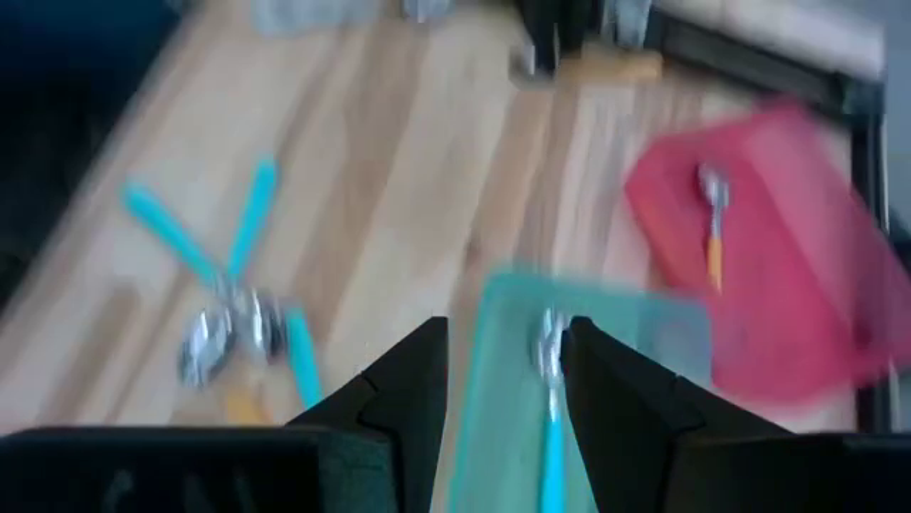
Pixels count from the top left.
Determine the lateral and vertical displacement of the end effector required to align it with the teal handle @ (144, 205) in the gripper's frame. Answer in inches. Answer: left: 10.8, down: 1.4
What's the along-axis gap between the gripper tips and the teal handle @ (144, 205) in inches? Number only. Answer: 10.7
